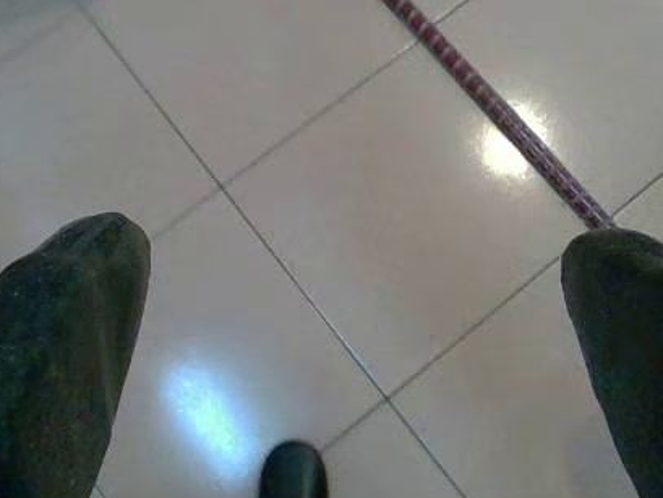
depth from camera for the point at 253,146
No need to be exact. 0.73 m.
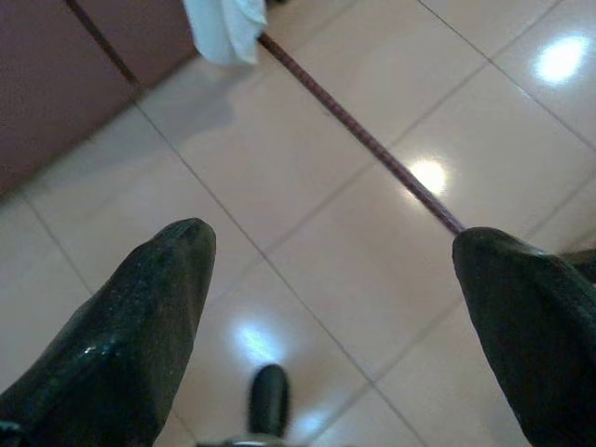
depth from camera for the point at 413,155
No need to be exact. 0.74 m.
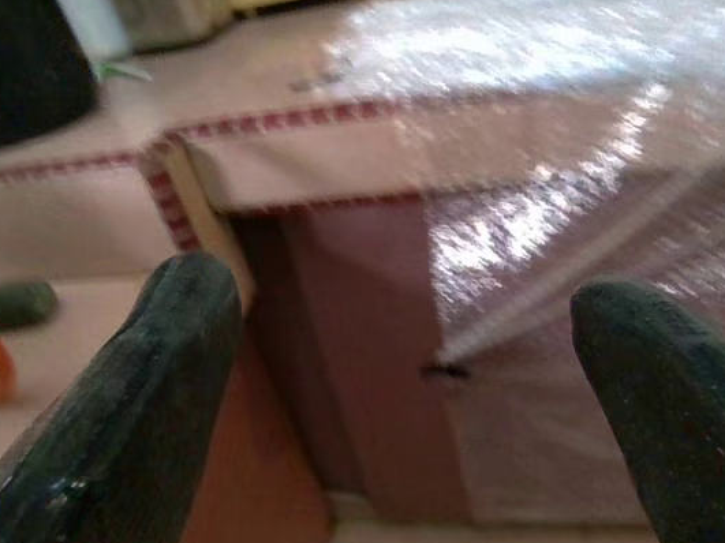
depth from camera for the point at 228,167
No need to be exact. 0.45 m.
